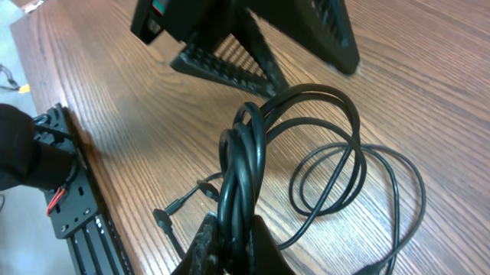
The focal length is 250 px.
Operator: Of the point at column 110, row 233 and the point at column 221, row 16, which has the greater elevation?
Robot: The point at column 221, row 16.
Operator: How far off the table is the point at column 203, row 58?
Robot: Approx. 0.218 m.
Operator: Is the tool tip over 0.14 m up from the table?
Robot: Yes.
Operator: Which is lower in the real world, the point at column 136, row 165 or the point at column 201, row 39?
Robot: The point at column 136, row 165.
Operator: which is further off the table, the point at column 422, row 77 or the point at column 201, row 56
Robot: The point at column 201, row 56.
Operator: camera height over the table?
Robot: Approx. 0.328 m.
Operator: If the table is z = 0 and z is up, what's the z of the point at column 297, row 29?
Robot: Approx. 0.248 m.
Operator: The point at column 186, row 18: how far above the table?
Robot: Approx. 0.250 m.
